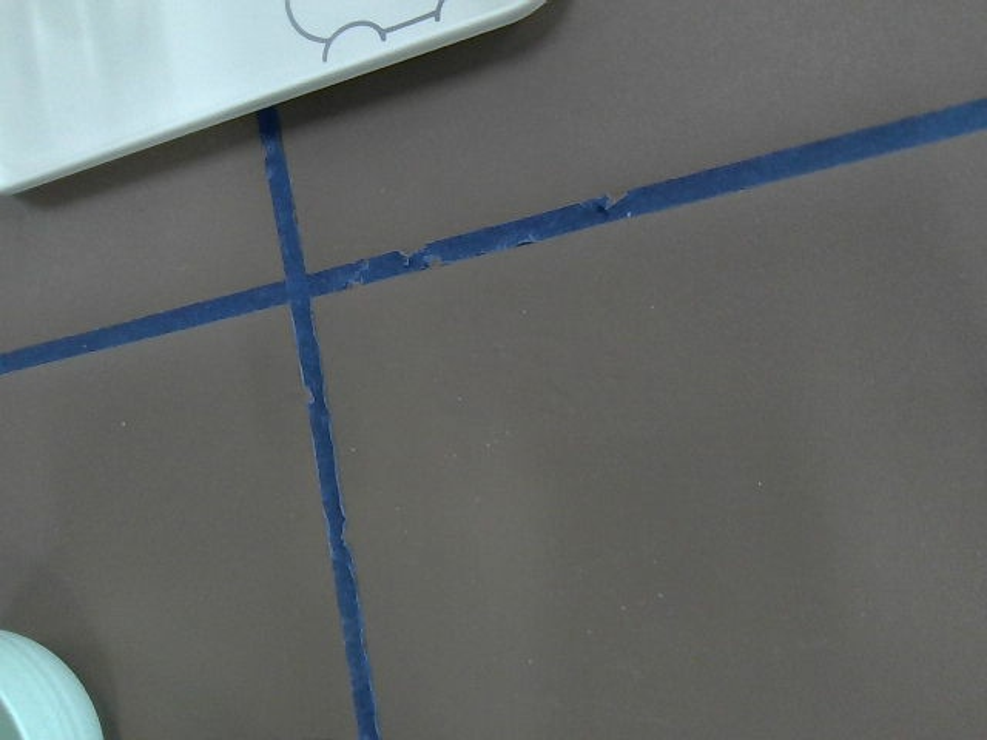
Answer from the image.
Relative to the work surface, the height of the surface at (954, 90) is 0.000 m.
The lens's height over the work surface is 0.261 m.
